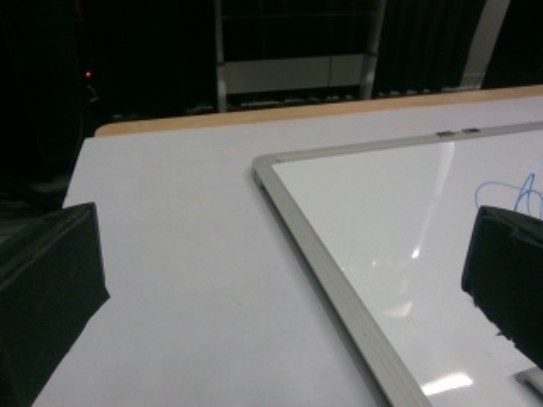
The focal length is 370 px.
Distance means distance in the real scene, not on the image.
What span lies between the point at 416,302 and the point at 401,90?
6.910 feet

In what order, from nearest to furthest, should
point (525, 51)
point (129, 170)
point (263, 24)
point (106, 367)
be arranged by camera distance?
point (106, 367)
point (129, 170)
point (525, 51)
point (263, 24)

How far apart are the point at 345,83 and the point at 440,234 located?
1833mm

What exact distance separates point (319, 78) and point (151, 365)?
6.216ft

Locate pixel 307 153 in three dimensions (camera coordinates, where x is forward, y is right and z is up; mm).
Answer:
(366, 35, 49)

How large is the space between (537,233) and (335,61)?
1.964m

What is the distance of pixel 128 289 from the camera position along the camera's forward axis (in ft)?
0.744

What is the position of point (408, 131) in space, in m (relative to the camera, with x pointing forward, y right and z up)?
(0.443, 0.160, 0.085)

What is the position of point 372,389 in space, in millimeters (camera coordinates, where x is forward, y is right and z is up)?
(177, 47, -88)

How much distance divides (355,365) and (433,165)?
22.9 cm

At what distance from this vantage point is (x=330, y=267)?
23.4cm

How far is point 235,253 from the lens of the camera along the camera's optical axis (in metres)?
0.257

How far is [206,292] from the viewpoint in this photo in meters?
0.227

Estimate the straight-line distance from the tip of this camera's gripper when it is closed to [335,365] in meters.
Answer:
0.109

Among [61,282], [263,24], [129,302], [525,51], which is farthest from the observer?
[263,24]

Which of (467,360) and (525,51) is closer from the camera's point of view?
(467,360)

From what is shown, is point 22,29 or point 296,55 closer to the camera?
point 22,29

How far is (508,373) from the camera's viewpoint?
0.597 feet

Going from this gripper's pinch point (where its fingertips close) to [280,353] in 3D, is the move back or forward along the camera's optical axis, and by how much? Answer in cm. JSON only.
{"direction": "forward", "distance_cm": 7.8}

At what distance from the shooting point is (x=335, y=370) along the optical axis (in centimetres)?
18.6

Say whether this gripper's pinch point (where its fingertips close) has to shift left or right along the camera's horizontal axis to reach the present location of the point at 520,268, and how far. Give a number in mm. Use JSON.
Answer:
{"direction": "right", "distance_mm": 47}

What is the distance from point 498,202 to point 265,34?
164.9 centimetres

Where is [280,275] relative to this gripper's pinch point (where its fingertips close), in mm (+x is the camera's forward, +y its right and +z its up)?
(127, 4, -39)

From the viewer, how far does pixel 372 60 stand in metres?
1.887

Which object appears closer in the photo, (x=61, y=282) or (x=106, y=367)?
(x=61, y=282)

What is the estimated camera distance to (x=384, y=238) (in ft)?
0.862

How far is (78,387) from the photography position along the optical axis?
0.172m
